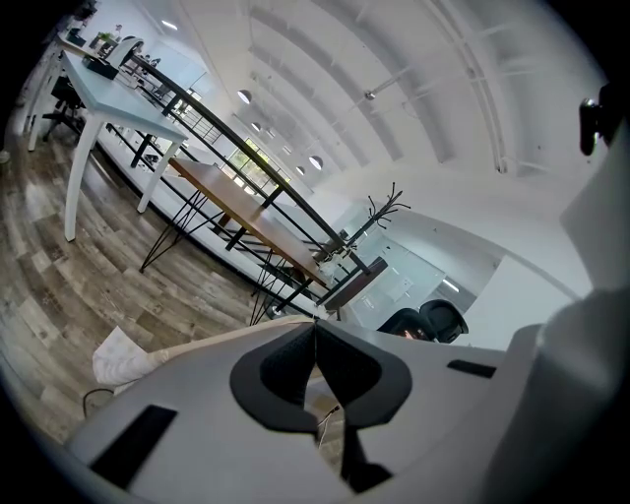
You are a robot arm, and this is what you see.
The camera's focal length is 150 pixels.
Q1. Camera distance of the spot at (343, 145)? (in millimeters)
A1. 4163

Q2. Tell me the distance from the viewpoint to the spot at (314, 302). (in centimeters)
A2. 213.6

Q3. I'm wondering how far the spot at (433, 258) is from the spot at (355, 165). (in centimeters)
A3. 382.6

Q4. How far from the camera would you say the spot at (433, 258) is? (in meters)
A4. 3.253

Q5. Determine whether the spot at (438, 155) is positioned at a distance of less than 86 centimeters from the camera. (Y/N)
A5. N

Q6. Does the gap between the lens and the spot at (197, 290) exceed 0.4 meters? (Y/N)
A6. Y

